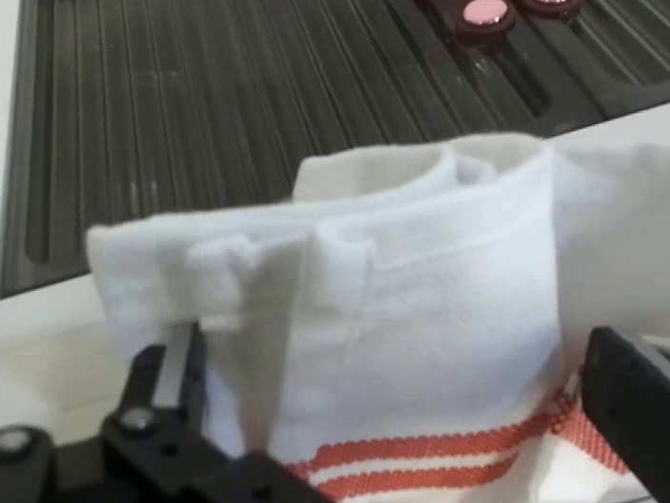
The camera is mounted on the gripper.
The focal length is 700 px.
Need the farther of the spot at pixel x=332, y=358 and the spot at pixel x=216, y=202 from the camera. the spot at pixel x=216, y=202
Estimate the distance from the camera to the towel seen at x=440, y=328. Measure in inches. 5.8 inches
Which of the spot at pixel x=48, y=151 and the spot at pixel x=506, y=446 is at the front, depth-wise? the spot at pixel x=506, y=446
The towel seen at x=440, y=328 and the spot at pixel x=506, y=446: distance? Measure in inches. 1.6 inches
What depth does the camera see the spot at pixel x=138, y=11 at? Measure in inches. 12.3 inches
